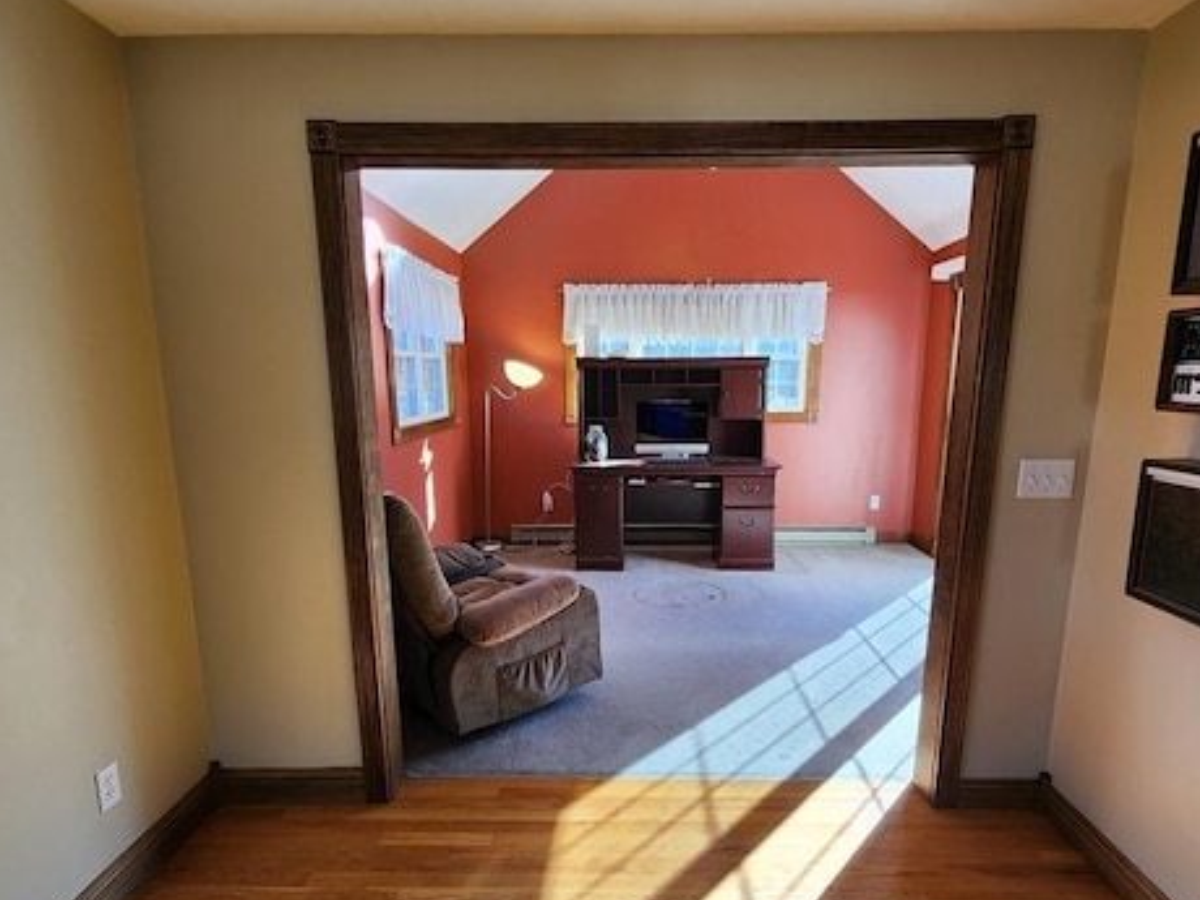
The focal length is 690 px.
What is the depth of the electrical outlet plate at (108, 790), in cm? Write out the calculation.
Edge pixels: (105, 764), (112, 809)
Real size ≈ 11.9 cm
Size in pixels = sqrt((112 - 105)^2 + (809 - 764)^2) = 46 px
Depth = focal length * real size / size in pixels = 690 * 11.9 / 46 = 178.5 cm
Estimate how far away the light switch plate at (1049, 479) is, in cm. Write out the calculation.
Edge pixels: (1016, 477), (1075, 477)
Real size ≈ 17.5 cm
Size in pixels = 1075 - 1016 = 59 px
Depth = focal length * real size / size in pixels = 690 * 17.5 / 59 = 204.7 cm
